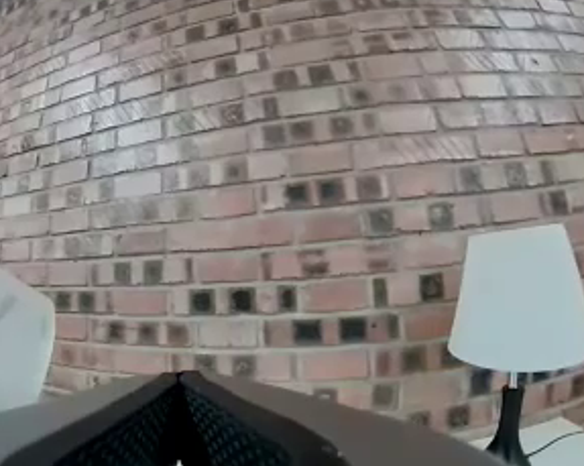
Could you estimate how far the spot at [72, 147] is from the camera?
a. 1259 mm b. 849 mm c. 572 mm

c

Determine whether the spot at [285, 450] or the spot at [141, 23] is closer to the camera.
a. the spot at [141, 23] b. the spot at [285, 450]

b

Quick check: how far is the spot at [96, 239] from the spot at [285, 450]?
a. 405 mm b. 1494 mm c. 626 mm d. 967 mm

c

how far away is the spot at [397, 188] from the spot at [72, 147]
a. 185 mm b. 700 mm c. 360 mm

b

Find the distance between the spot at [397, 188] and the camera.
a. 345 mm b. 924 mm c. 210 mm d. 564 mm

d

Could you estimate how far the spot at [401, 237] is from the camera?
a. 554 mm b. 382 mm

a

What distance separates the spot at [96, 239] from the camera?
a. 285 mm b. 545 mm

b

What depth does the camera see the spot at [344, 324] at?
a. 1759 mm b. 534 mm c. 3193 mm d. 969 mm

b

